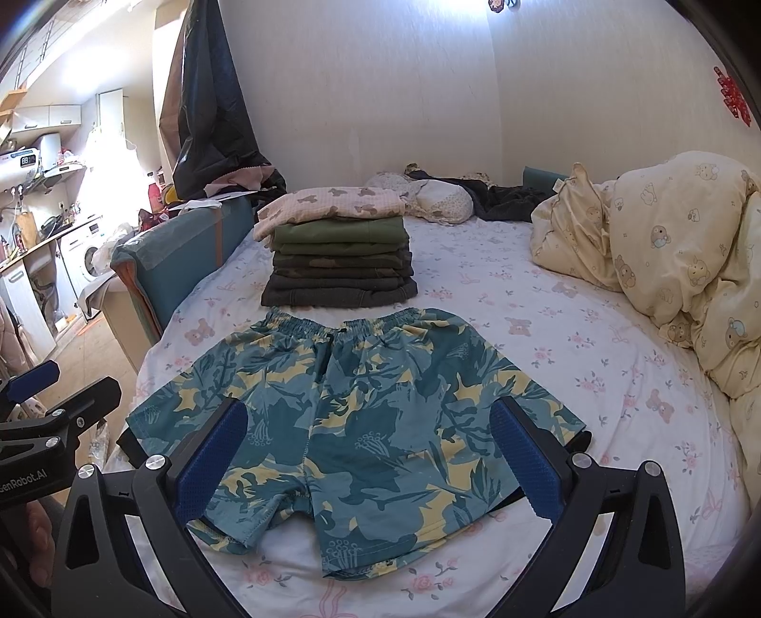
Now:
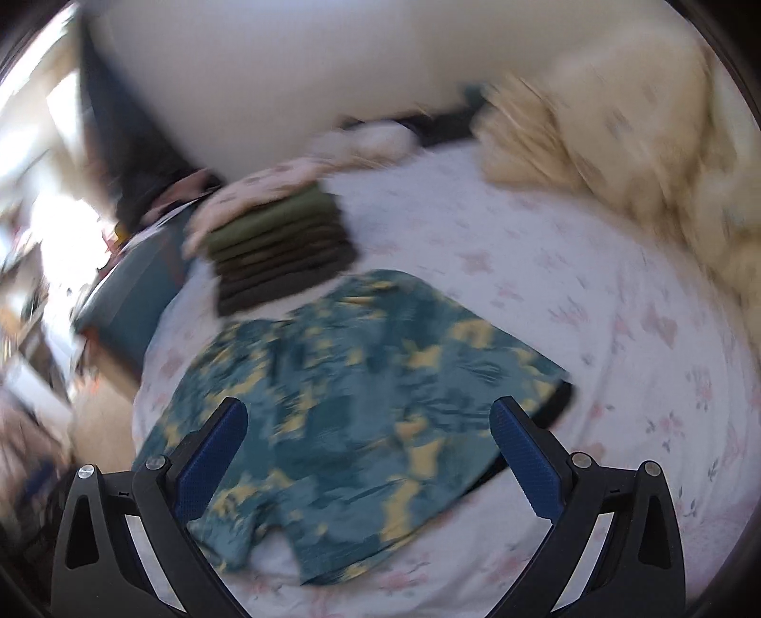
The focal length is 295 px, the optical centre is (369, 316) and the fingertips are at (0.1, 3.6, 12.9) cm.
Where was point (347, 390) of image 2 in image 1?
[393, 402]
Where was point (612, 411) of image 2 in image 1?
[617, 461]
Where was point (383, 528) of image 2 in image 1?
[417, 530]
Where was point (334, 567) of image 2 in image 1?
[360, 563]
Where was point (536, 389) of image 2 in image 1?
[561, 434]
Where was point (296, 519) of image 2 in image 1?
[327, 510]
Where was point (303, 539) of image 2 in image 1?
[332, 530]
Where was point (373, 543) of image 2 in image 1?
[407, 543]
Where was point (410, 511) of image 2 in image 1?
[445, 518]
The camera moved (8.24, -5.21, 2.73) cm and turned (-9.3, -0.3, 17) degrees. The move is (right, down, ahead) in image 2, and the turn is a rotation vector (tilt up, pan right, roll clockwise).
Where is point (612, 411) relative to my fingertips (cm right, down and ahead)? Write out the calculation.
Match in image 1: (617, 461)
Lens distortion: large, but it mostly cancels out here
Without the rotation = (617, 461) rotated by (9.3, 0.3, -17) degrees = (632, 333)
Parallax in y = 333 - 411 = -78 px
Pixels from centre = 333 - 316 = 17 px
Depth = (focal length * move down - pixels from centre * move ahead) / parallax = (295 * (-5.21) - 17 * 2.73) / (-78) = (-1536.95 - 46.41) / (-78) = -1583.36 / (-78) = 20.3 cm
Right of the camera ≈ 23.8 cm
Down from the camera ≈ 9.4 cm
Offset = (right, down, depth) - fingertips = (23.8, 9.4, 20.3) - (0.1, 3.6, 12.9) = (23.7, 5.8, 7.4) cm
Is that point where the fingertips would close? no
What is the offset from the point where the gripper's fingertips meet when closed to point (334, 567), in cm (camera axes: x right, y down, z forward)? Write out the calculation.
Match in image 1: (360, 563)
Lens distortion: too large to triangulate
Depth by eye ≈ 18.5 cm
Right of the camera ≈ -3.1 cm
Down from the camera ≈ 21.9 cm
Offset = (right, down, depth) - fingertips = (-3.1, 21.9, 18.5) - (0.1, 3.6, 12.9) = (-3.2, 18.3, 5.6) cm
Is that point where the fingertips would close? no
